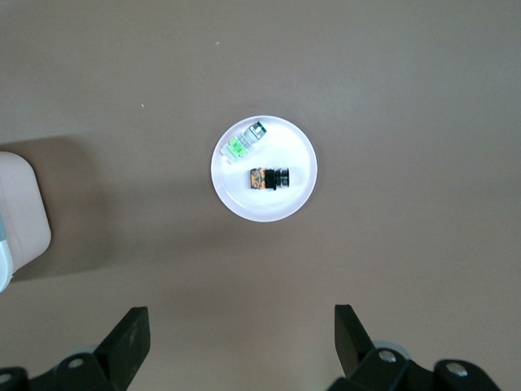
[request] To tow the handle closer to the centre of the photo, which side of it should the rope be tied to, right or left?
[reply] Right.
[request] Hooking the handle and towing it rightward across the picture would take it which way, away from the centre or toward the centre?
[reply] Toward the centre.
